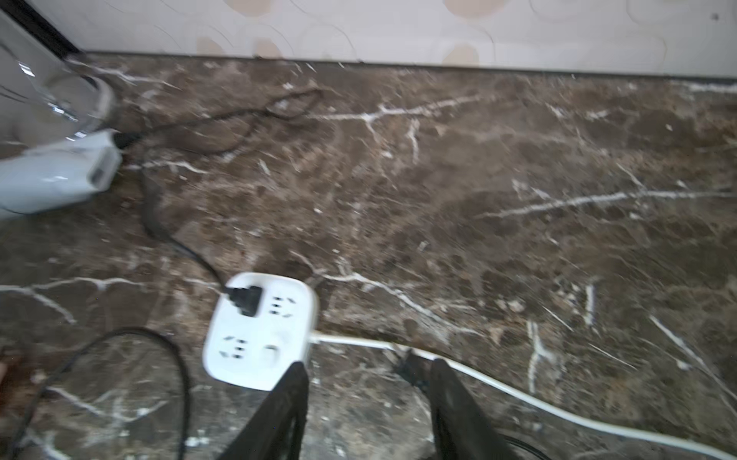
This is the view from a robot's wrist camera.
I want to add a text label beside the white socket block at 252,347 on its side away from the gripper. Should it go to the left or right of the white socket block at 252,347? Left.
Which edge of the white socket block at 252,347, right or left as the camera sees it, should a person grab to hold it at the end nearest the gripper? Right.
